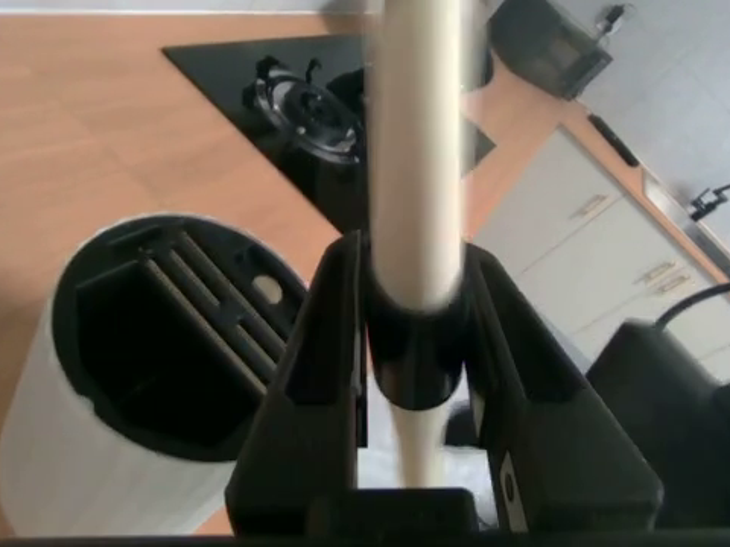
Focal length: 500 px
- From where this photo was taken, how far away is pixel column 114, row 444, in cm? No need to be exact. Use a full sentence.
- Pixel column 114, row 444 lies at roughly 20 cm from the camera.
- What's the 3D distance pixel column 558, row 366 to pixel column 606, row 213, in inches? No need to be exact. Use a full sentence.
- From pixel column 558, row 366 to pixel column 606, row 213 it is 70 in.
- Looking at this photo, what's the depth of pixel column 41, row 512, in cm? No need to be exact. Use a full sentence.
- Looking through the camera, pixel column 41, row 512 is about 26 cm away.
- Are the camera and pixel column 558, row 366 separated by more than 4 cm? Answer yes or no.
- Yes
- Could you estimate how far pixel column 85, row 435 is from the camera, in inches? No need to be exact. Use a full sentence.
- In this image, the depth of pixel column 85, row 435 is roughly 8 in.
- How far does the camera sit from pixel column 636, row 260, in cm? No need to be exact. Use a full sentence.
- The distance between the lens and pixel column 636, row 260 is 168 cm.
